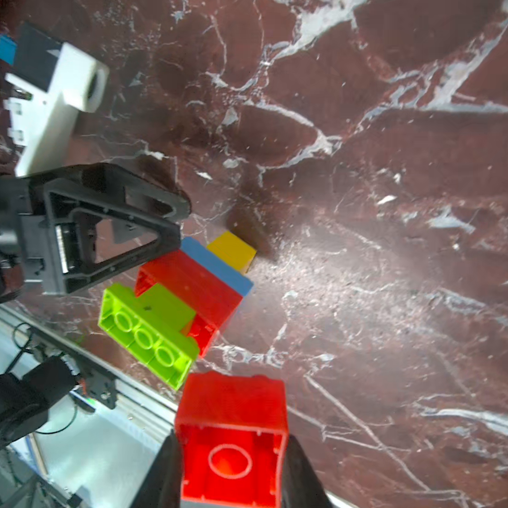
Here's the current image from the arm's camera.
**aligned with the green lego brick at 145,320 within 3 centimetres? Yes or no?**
No.

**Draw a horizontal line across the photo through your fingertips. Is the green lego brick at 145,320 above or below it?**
Above.

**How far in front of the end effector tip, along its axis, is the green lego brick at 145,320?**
Roughly 8 centimetres.

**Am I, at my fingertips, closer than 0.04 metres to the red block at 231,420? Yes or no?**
Yes.

